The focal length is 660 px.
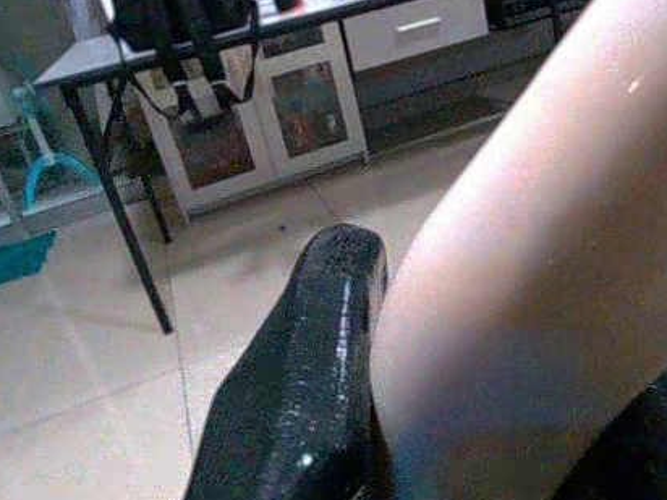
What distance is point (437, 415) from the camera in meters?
0.06

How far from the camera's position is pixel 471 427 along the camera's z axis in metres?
0.06

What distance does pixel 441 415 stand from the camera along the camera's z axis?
2.37 inches

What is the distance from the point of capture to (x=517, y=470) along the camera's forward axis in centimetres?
6.3

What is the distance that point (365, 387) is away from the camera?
2.43 inches

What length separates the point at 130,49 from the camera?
1.35 m

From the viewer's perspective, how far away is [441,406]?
0.06 meters

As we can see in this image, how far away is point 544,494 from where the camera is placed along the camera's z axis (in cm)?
6.6
